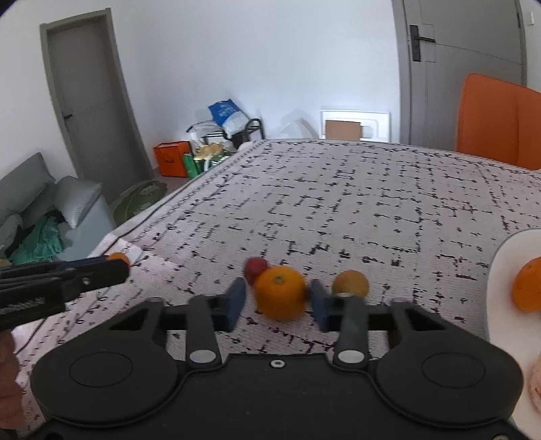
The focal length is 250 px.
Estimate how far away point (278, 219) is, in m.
0.260
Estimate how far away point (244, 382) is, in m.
0.048
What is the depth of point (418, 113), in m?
1.271
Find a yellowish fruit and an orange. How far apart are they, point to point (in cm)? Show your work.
Yellowish fruit: pixel (350, 281), depth ≈ 16.2 cm
Orange: pixel (279, 289), depth ≈ 15.5 cm
Gap across the image ≈ 4.8 cm
Depth gap = 16.2 - 15.5 = 0.7 cm
Total distance = sqrt(gap across the image^2 + depth gap^2) = sqrt(4.8^2 + 0.7^2) = 4.9 cm
